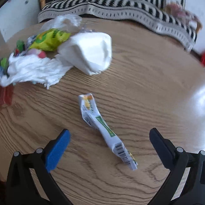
[INFO] shallower of the yellow-green packet at (49, 39) and the white bag at (87, 52): the white bag
[INFO] shallower of the barcode at (122, 153) and the table at (149, 88): the barcode
[INFO] shallower of the point at (124, 30) and the point at (64, 160): the point at (64, 160)
